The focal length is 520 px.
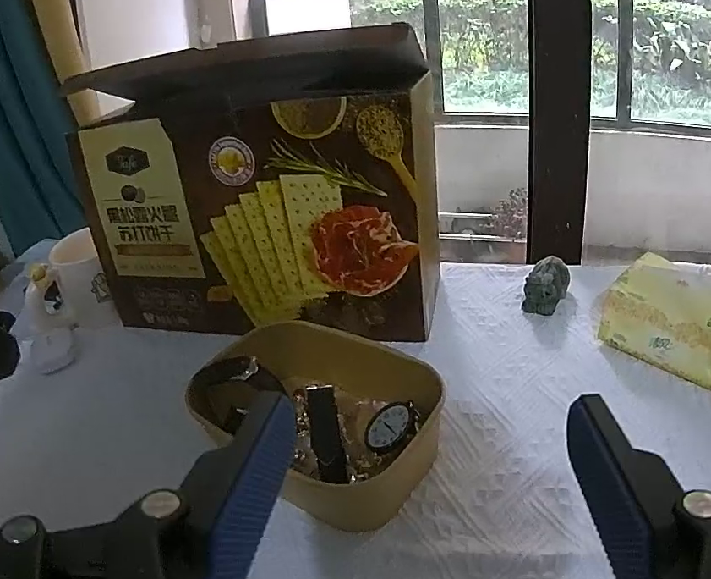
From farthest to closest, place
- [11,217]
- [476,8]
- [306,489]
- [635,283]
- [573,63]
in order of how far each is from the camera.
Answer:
[476,8] > [11,217] > [573,63] > [635,283] > [306,489]

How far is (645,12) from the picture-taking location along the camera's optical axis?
5.093 feet

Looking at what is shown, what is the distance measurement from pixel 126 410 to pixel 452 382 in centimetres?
27.6

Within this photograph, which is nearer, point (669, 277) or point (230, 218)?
point (669, 277)

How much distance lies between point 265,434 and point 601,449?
7.1 centimetres

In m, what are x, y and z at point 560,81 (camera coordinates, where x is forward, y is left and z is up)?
(0.519, -0.227, 0.235)

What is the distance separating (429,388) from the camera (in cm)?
33.0

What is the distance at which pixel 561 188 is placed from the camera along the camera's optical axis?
577 millimetres

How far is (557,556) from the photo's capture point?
0.811ft

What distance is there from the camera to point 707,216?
1694 millimetres

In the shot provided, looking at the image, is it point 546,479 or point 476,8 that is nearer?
point 546,479

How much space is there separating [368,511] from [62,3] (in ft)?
2.098

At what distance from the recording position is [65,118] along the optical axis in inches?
22.61

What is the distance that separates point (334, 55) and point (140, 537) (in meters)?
0.324

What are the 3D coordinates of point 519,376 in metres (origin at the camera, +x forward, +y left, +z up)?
(0.384, -0.126, -0.068)

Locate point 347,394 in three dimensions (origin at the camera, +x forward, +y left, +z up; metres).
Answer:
(0.389, 0.007, -0.080)

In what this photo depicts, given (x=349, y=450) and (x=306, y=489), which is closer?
(x=306, y=489)

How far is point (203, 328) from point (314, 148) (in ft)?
0.723

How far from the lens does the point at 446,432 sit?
0.350m

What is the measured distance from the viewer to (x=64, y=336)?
0.479 meters

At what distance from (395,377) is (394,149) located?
0.160 meters

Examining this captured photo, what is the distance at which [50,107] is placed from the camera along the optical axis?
1.844 ft

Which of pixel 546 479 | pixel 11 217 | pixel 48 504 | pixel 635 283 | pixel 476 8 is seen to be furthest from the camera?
pixel 476 8
